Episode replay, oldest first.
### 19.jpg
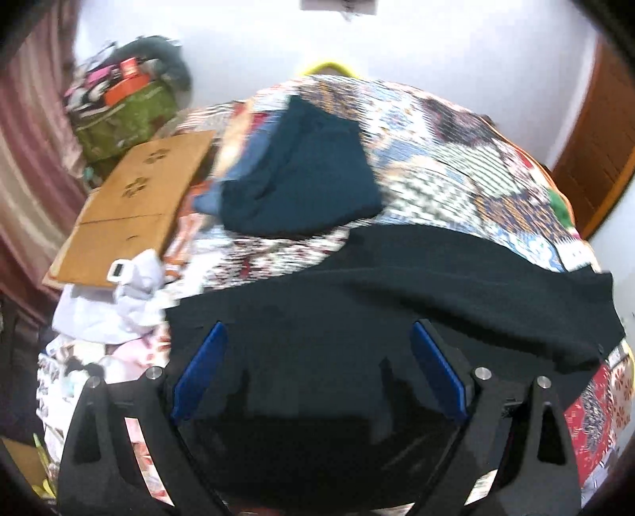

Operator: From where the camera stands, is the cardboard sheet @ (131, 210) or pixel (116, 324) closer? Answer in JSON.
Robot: {"estimate": "pixel (116, 324)"}
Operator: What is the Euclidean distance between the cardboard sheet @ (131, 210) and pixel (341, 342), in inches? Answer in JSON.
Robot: {"estimate_in": 20.2}
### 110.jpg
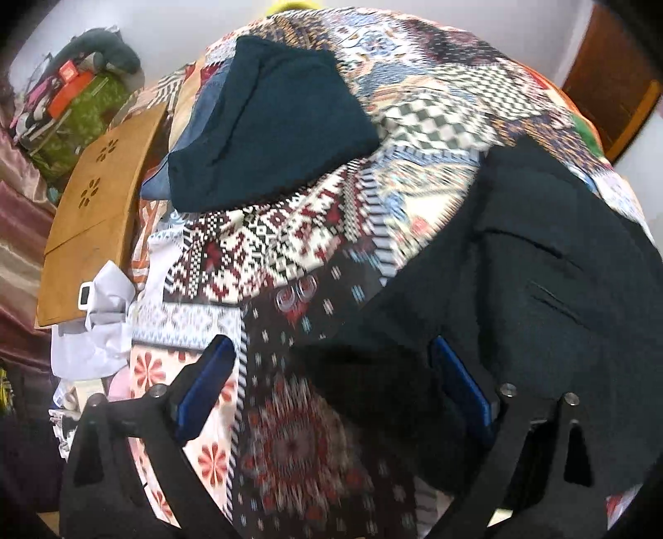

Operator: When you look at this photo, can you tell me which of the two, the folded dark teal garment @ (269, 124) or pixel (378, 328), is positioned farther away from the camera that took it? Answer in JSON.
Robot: {"estimate": "folded dark teal garment @ (269, 124)"}
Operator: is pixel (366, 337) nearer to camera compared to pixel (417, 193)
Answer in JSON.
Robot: {"estimate": true}
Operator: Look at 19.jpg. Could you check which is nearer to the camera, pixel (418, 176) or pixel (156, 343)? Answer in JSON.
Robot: {"estimate": "pixel (156, 343)"}
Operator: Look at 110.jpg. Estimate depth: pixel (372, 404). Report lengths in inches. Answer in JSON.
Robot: {"estimate_in": 4.3}
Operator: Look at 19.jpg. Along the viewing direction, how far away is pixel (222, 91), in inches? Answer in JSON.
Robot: {"estimate_in": 46.8}
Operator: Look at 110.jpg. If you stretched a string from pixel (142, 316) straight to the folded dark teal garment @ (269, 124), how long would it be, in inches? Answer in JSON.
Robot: {"estimate_in": 10.5}
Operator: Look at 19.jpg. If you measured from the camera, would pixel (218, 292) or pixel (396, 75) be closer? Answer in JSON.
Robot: {"estimate": "pixel (218, 292)"}
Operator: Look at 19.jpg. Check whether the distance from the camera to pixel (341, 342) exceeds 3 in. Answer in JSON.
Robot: {"estimate": true}
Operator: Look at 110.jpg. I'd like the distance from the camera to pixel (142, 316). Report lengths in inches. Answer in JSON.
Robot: {"estimate_in": 7.9}
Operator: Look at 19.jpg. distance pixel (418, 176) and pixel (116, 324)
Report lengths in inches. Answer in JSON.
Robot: {"estimate_in": 24.2}
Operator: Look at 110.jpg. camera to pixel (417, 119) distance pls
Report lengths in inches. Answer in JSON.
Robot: {"estimate_in": 8.9}
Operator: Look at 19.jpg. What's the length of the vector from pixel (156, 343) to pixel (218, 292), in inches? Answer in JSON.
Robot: {"estimate_in": 4.4}
